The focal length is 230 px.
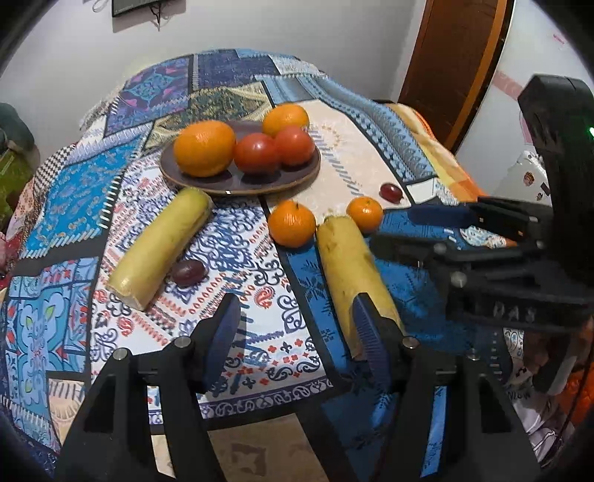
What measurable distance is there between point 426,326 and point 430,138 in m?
0.316

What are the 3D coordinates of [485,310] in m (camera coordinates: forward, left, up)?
(0.063, -0.073, -0.027)

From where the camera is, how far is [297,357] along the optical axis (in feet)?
0.404

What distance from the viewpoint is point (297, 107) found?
261mm

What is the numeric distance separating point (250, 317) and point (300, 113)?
24.4 centimetres

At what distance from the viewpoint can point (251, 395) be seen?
0.102 metres

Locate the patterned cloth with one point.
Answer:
(74,193)

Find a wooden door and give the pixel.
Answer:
[452,55]

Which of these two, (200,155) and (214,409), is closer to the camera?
(214,409)

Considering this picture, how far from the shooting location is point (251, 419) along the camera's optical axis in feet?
0.296

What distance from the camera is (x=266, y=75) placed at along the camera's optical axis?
16.82 inches

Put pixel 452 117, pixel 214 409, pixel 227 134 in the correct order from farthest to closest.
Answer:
pixel 452 117 > pixel 227 134 > pixel 214 409

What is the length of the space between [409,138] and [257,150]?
240 mm

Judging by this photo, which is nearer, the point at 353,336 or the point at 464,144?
the point at 353,336

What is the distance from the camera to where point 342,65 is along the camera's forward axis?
4.526ft

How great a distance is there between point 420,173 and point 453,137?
1129 mm

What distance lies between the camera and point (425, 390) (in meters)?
0.049

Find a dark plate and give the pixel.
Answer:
[259,183]

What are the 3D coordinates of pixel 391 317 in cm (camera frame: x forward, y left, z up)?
(12.5, -5.7, -4.8)

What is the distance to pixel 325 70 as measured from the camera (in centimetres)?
137.5
